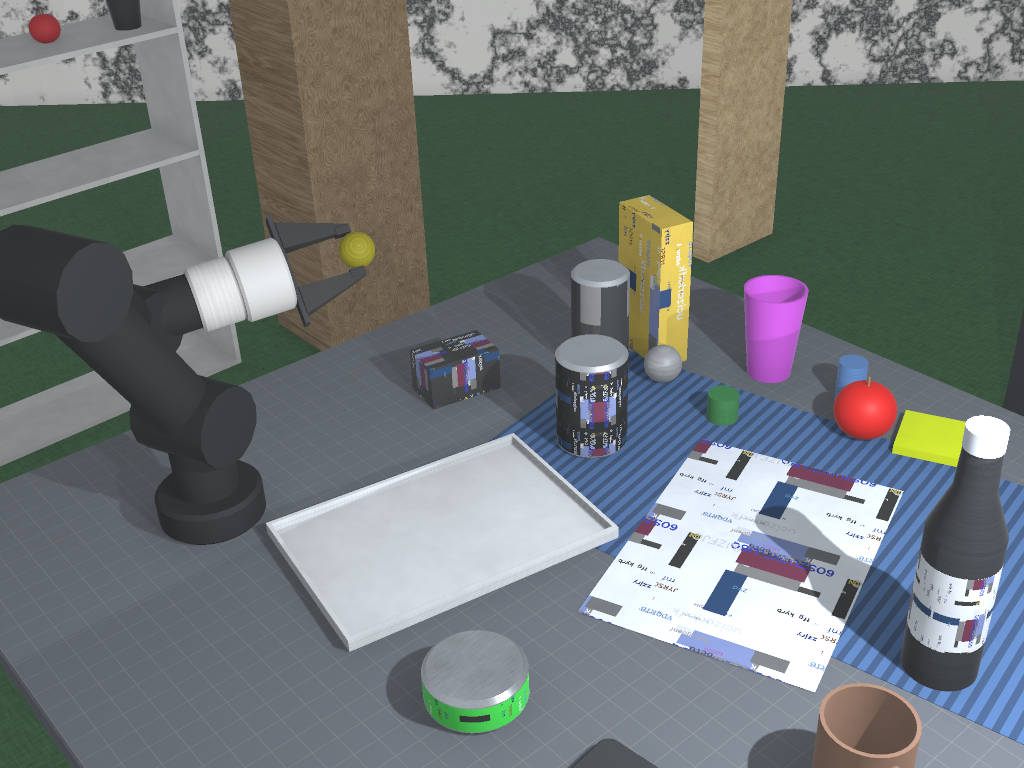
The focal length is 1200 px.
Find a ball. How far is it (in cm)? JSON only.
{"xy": [356, 249], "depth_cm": 128.3}
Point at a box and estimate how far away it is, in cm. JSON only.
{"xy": [656, 273], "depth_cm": 132.8}
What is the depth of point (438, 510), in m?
1.17
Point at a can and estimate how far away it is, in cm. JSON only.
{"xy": [600, 299], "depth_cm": 131.7}
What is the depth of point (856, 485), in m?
1.18
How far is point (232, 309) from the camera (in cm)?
123.8
